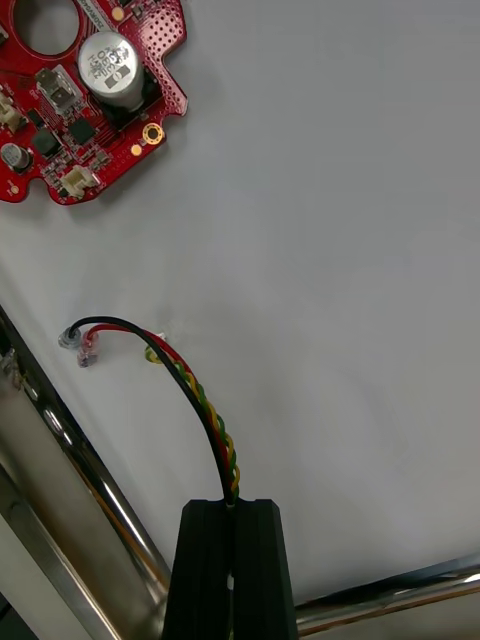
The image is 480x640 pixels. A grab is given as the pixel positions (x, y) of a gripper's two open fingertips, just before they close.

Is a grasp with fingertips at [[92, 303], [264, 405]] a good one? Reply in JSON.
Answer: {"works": true}

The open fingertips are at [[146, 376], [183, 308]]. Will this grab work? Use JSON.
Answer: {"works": true}

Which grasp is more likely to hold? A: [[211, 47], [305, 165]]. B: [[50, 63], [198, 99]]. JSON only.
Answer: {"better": "B", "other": "misses"}

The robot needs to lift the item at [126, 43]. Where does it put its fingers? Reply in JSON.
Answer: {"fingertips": [[64, 121], [181, 44]]}

